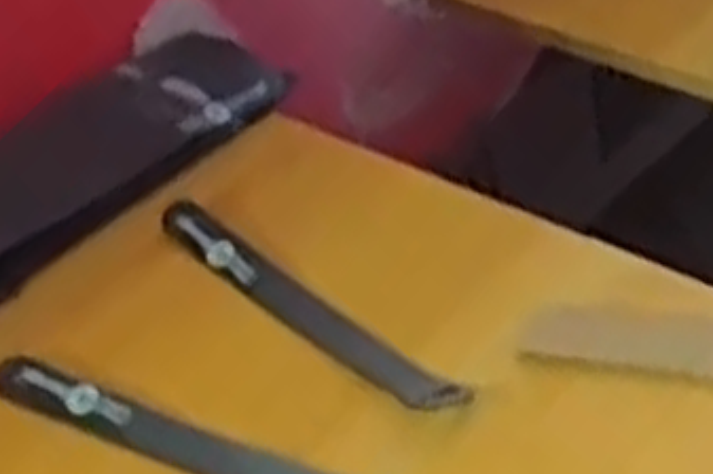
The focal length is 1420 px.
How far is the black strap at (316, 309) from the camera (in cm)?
60.5
